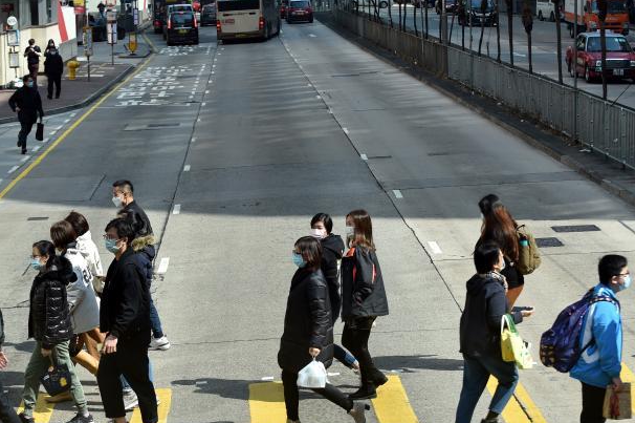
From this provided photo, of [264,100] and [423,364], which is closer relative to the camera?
[423,364]

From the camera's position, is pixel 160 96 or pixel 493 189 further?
pixel 160 96

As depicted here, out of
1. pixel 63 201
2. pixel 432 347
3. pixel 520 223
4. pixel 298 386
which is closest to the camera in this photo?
pixel 298 386

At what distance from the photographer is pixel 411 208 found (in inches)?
894

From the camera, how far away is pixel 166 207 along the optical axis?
2373 cm

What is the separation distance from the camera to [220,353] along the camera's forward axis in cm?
1409

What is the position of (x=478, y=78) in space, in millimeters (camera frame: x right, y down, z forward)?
(4993, -4135, 40768)

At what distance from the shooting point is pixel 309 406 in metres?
12.1

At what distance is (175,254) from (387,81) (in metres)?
29.6

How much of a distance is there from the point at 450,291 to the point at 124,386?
5.25 meters

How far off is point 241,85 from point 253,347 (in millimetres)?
36193

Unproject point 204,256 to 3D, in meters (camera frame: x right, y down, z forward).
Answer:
(-1.67, 0.67, 19.30)

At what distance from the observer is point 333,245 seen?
1180cm

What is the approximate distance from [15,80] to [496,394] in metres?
40.5

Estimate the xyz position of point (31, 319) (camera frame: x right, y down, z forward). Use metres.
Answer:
(-2.51, 0.95, 11.41)

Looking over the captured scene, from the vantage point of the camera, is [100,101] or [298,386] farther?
[100,101]

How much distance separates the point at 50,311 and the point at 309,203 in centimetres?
1259

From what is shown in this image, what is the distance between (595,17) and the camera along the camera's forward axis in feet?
223

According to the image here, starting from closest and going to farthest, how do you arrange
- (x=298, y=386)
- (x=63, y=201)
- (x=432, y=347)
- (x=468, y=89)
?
(x=298, y=386) → (x=432, y=347) → (x=63, y=201) → (x=468, y=89)

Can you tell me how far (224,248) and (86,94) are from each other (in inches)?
1077

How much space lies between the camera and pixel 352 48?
225 feet

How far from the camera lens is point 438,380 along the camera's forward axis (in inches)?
502

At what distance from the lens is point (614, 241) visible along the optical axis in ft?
63.4
